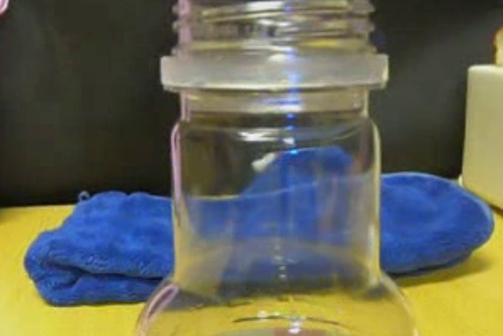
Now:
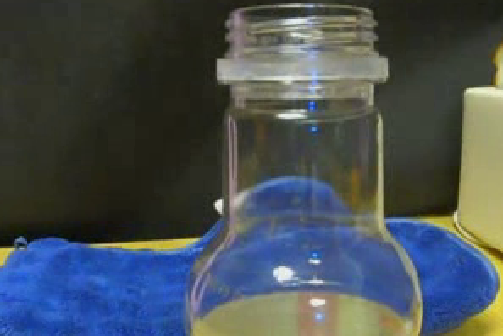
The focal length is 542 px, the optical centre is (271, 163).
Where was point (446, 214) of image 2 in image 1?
[451, 176]
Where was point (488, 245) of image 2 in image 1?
[487, 199]
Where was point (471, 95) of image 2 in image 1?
[474, 72]
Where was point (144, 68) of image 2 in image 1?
hidden
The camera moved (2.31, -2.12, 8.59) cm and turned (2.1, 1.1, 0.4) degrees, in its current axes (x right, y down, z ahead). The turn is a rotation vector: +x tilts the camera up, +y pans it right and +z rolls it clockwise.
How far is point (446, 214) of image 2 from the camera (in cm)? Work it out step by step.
Match in image 1: (451, 176)
Lens distortion: too large to triangulate
Depth by eye ~ 65.8 cm
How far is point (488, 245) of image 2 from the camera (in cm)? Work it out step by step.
Match in image 1: (487, 199)
Lens distortion: too large to triangulate
Depth by eye ~ 53.0 cm
